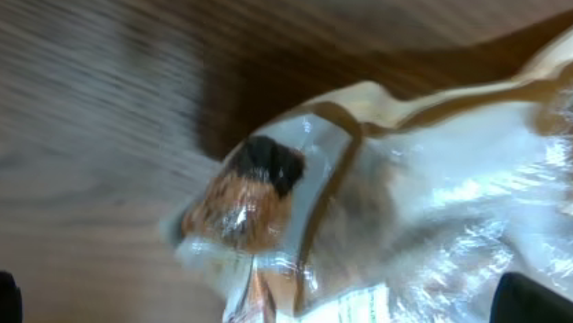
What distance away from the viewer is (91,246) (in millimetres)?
164

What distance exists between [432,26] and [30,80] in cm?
11.3

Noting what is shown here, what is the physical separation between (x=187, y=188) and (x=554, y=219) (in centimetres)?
11.3

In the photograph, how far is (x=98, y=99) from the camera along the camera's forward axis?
127mm

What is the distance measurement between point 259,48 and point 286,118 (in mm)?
21

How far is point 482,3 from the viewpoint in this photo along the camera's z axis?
0.12 meters

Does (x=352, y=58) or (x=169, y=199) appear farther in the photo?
(x=169, y=199)

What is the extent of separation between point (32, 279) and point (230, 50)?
129mm

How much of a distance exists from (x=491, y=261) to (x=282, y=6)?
0.10 meters

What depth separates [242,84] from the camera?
0.418 feet

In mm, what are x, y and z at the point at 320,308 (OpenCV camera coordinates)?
(10, 44, 139)

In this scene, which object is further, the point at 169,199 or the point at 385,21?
the point at 169,199

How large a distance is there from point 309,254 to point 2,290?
7.9 centimetres

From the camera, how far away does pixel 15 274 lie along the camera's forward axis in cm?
17.2

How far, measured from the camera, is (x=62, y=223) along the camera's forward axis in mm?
156

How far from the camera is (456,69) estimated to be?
0.13m

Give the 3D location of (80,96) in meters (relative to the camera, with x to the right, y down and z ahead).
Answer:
(-0.061, -0.019, 0.125)

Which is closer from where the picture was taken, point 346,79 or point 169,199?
point 346,79

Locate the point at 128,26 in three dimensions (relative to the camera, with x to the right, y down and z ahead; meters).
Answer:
(-0.042, -0.036, 0.114)

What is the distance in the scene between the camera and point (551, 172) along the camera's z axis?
0.13 meters

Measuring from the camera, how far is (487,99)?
124mm
